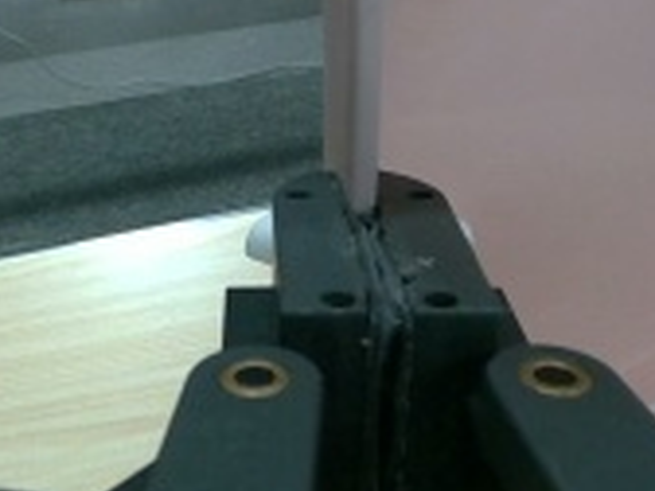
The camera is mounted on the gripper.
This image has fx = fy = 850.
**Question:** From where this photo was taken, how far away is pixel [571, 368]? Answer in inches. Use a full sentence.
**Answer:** Pixel [571, 368] has a depth from the camera of 2.9 inches.

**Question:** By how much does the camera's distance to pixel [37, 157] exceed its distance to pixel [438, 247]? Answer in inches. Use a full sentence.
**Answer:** Depth-wise, pixel [37, 157] exceeds pixel [438, 247] by 51.0 inches.

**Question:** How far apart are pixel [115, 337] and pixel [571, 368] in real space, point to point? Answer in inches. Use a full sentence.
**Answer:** A straight line from pixel [115, 337] to pixel [571, 368] would be 12.7 inches long.

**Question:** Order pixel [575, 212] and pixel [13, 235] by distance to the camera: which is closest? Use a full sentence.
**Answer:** Checking pixel [575, 212] against pixel [13, 235], the one with less depth is pixel [575, 212].

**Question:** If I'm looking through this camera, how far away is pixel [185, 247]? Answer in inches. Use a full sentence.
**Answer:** From the viewpoint of this photo, pixel [185, 247] is 16.4 inches away.

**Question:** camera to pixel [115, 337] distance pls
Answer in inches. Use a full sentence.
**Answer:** Measured from the camera, pixel [115, 337] is 14.8 inches away.

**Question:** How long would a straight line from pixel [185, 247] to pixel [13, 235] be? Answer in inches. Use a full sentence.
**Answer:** Pixel [185, 247] and pixel [13, 235] are 36.8 inches apart.

